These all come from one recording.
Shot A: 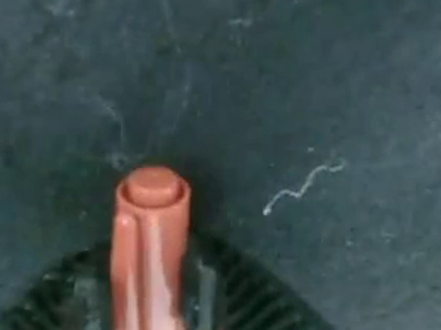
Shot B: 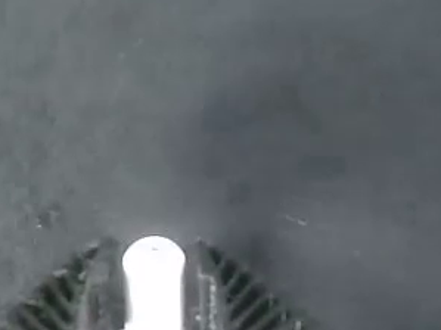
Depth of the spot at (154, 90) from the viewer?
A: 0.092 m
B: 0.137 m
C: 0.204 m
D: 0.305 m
B
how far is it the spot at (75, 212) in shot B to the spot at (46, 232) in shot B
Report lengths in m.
0.008 m
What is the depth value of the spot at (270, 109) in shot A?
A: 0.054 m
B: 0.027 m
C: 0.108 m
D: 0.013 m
C
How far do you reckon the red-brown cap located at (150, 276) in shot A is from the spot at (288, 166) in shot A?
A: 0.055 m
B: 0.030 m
B
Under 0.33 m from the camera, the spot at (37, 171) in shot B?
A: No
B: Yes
B
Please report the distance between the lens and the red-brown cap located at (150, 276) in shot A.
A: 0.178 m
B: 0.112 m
B
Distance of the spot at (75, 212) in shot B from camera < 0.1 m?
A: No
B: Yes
A
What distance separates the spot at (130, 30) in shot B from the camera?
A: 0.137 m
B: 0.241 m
A
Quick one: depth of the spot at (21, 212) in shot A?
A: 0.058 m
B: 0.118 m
B
